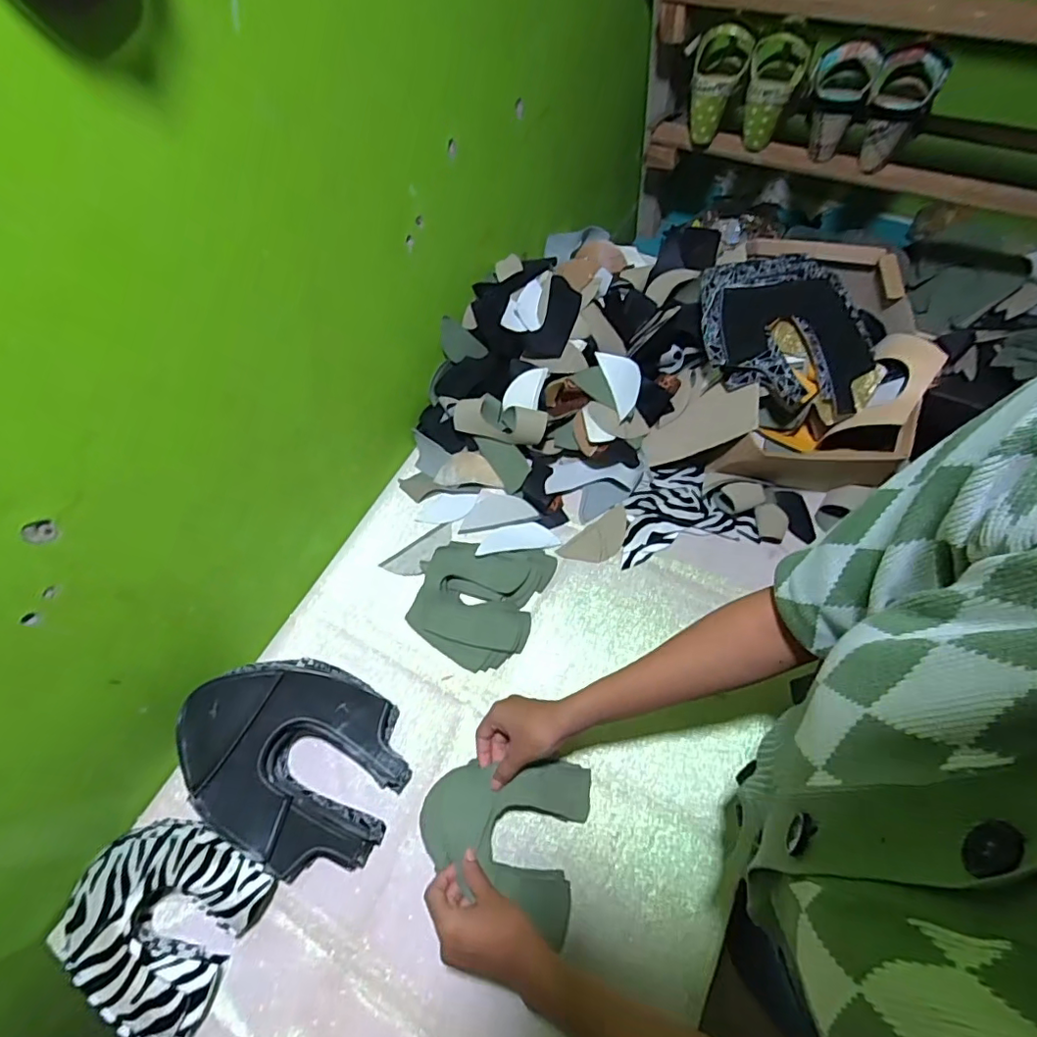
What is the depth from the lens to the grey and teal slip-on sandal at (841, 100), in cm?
79.7
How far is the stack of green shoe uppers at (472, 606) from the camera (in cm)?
69.8
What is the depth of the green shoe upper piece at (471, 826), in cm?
57.2
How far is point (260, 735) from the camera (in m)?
0.553
